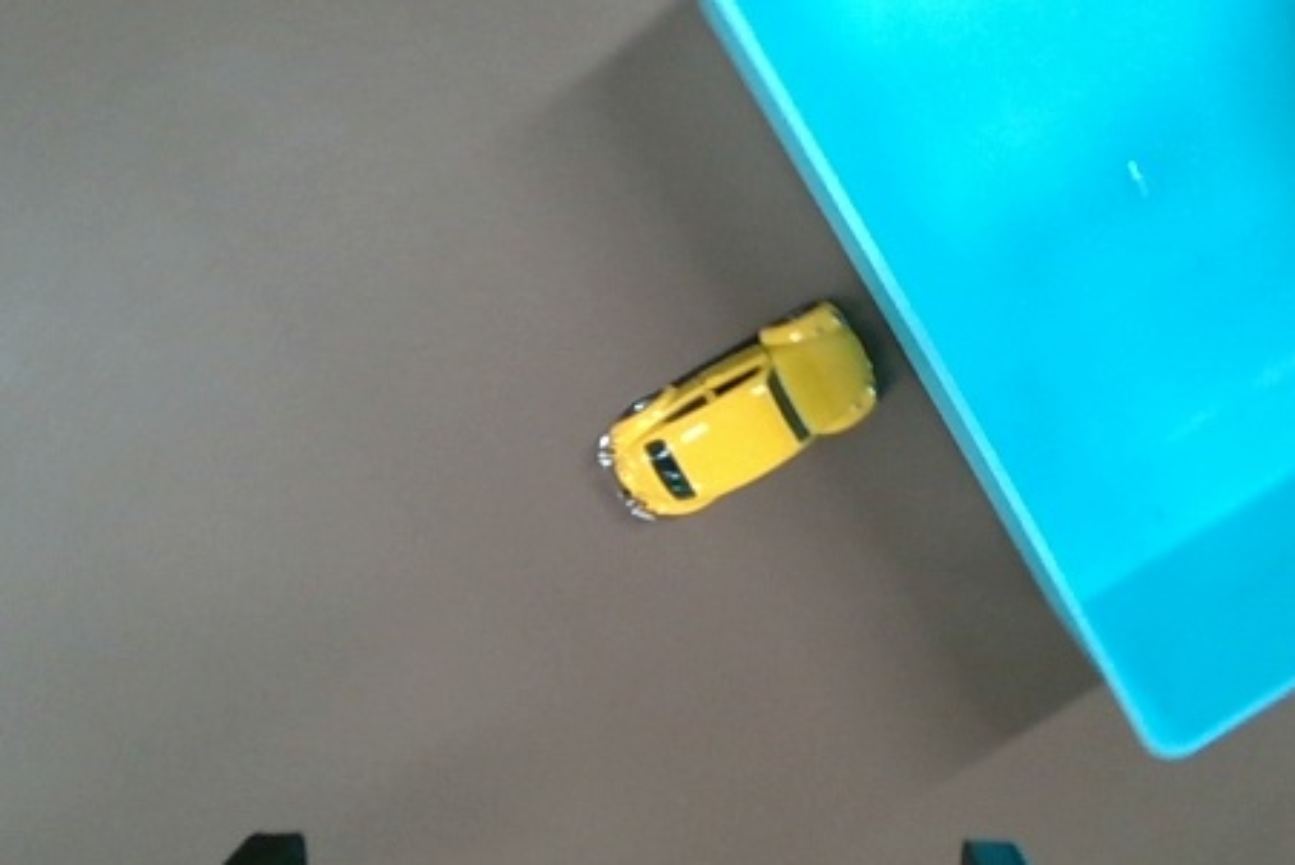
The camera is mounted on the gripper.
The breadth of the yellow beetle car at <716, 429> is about 48 millimeters.
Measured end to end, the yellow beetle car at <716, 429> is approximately 107 millimeters.
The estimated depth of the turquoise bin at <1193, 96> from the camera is 427 millimeters.
